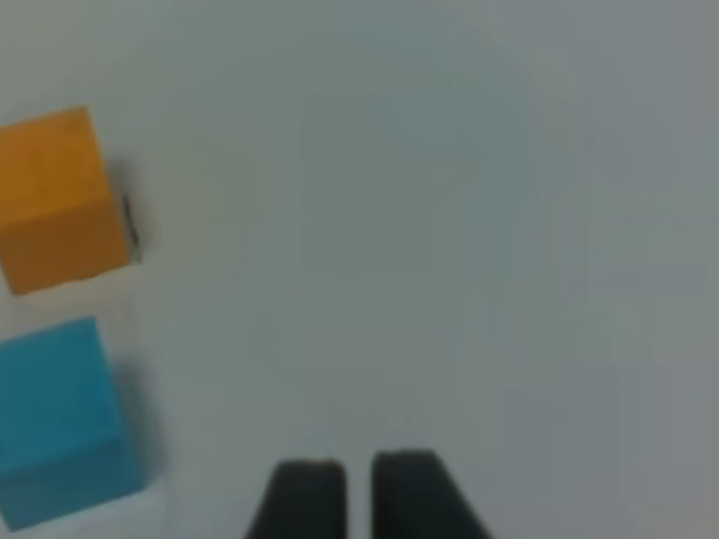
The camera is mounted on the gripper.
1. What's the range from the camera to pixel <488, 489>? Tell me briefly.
The depth is 0.384 meters.
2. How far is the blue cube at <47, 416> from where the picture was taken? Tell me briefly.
It's about 0.354 meters away.
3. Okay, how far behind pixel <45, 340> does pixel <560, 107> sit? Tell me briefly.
It's 0.101 meters deeper.
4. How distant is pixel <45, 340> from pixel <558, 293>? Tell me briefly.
About 0.166 meters apart.
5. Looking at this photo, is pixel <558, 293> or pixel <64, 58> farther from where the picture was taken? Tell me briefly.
Pixel <64, 58> is the more distant one.
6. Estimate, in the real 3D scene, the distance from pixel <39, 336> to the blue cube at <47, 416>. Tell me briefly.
Best guess: 0.027 meters.
